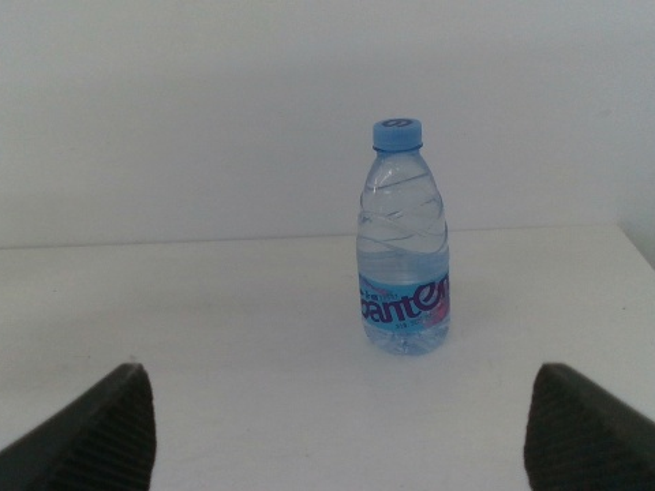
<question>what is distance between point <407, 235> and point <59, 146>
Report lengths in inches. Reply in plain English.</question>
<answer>~16.9 in</answer>
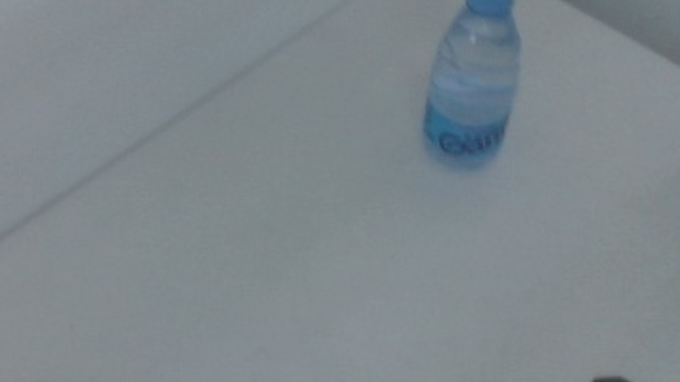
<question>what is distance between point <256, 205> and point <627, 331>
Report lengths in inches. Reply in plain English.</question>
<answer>~11.6 in</answer>
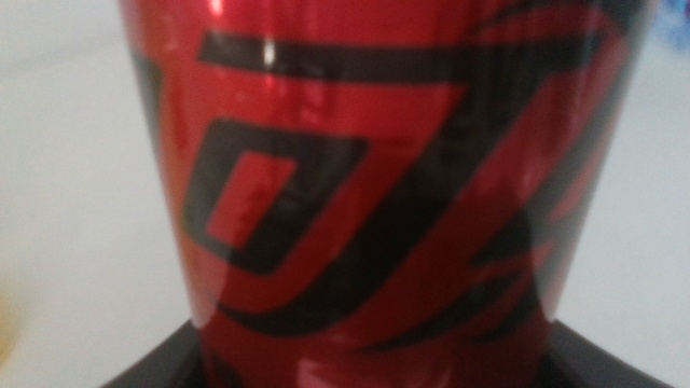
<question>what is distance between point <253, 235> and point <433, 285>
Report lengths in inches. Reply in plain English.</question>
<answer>~1.1 in</answer>
